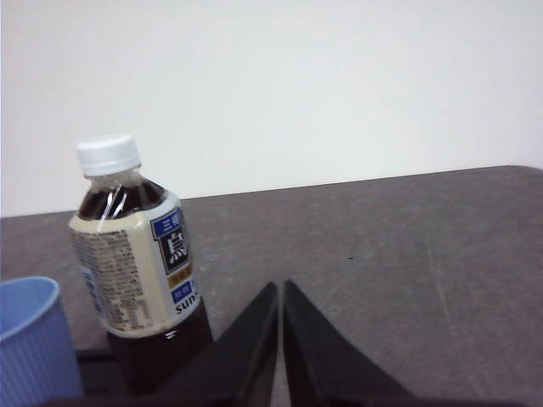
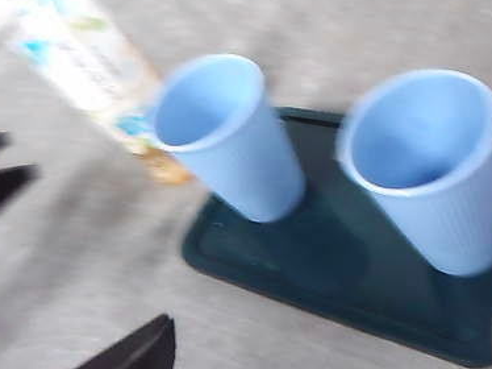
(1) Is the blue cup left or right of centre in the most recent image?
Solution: Right.
